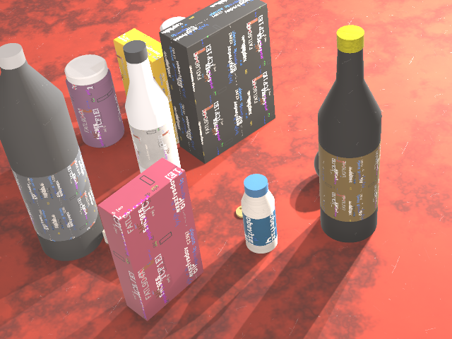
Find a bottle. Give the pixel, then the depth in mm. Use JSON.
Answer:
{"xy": [258, 215], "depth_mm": 975}

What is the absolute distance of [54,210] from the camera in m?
0.98

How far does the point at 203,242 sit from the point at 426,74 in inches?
19.62

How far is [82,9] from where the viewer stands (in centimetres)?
154.8

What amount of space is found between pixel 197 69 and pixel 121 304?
13.02 inches

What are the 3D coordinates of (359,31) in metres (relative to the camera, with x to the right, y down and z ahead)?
(0.147, -0.151, 0.848)

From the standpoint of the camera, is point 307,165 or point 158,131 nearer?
point 158,131

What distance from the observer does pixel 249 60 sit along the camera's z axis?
1.12 m

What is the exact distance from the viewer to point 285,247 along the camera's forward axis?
102.7 cm

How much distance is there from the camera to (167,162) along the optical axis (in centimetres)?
90.1

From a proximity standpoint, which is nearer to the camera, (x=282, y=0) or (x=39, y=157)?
(x=39, y=157)

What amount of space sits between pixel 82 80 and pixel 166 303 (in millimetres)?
362

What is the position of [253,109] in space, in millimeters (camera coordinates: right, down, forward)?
(42, -91, 1182)

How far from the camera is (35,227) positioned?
3.362 feet

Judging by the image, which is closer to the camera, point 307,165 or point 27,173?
point 27,173

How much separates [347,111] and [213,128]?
296 mm

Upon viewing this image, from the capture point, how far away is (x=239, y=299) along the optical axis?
3.187 feet

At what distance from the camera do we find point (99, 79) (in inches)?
44.83
